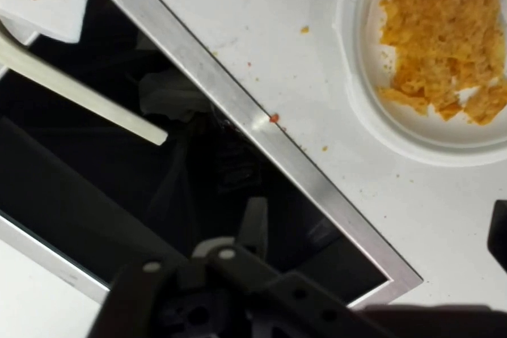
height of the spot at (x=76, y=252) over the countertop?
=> It's 0.0 centimetres up.
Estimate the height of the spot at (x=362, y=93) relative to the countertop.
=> It's 1.9 centimetres up.
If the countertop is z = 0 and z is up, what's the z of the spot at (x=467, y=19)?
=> Its height is 1.6 centimetres.
